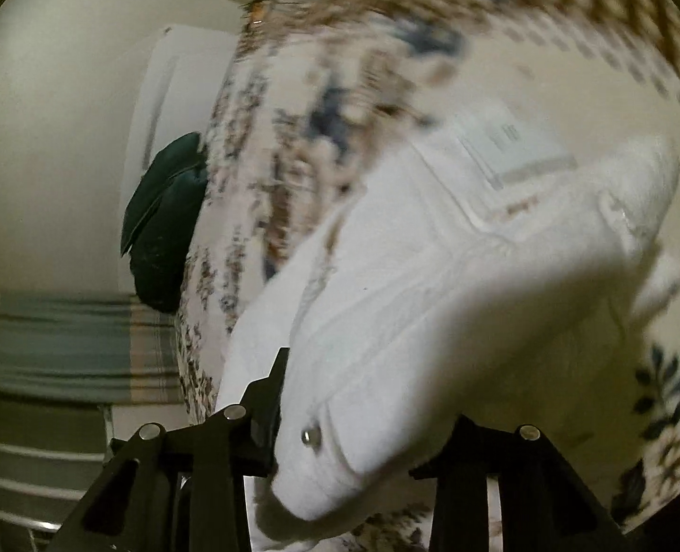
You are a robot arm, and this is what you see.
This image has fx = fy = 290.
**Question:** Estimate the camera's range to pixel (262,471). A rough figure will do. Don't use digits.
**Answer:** Six centimetres

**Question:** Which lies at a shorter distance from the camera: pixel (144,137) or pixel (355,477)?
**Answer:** Pixel (355,477)

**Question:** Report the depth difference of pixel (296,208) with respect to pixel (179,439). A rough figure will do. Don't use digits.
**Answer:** Thirty-five centimetres

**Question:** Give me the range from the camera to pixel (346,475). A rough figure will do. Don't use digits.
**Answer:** Seven centimetres

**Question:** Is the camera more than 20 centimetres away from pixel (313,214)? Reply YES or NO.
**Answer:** YES

